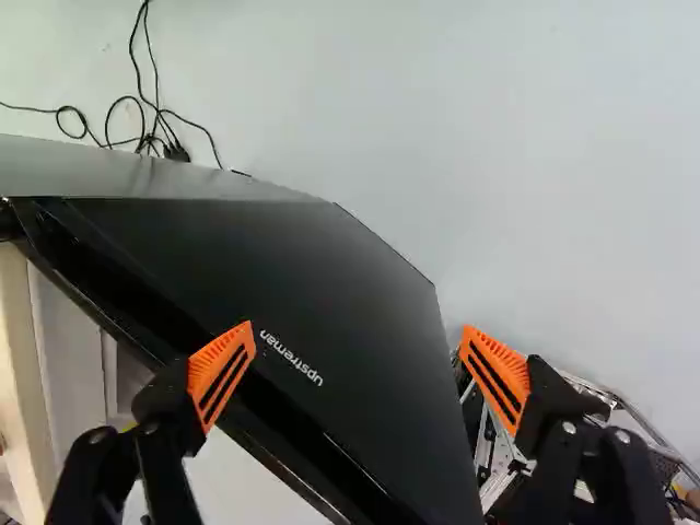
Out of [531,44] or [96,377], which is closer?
[96,377]

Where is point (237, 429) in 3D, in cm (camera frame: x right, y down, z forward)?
(-9.0, 11.5, 19.2)

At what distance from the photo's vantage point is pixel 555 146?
2.440 ft

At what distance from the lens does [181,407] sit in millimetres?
109

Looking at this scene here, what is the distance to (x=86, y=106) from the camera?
105.4 centimetres

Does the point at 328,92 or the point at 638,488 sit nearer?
the point at 638,488

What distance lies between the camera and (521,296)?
0.85 m

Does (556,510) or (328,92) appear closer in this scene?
(556,510)

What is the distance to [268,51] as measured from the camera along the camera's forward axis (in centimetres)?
85.3

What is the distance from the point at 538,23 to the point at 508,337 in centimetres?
92.2

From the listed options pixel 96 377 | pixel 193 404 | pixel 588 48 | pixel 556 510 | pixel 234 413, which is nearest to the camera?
pixel 556 510

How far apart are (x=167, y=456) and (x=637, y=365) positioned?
1.22m

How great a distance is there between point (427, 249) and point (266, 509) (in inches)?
62.37

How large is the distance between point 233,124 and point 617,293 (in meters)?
1.40

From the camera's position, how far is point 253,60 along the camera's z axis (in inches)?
34.25

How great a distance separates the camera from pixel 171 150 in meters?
1.00

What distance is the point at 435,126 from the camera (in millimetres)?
800

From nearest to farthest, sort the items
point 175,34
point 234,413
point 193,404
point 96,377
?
point 193,404 < point 234,413 < point 96,377 < point 175,34

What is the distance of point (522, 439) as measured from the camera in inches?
4.47

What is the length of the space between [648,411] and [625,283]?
1.500 feet

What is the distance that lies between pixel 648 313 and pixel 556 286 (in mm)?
279

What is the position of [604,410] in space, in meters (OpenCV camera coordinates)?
(0.774, 0.434, 0.799)

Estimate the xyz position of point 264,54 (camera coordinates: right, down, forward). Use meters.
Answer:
(-0.317, -0.732, 0.858)
